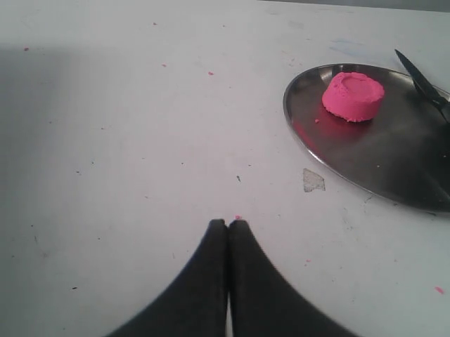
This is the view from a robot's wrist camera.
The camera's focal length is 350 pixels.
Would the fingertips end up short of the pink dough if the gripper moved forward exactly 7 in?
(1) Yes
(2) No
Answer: 1
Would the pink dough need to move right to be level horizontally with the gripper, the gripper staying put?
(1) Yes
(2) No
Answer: 2
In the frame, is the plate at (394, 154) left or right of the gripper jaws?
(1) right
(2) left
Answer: 1
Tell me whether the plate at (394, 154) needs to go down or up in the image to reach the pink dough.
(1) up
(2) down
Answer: 1
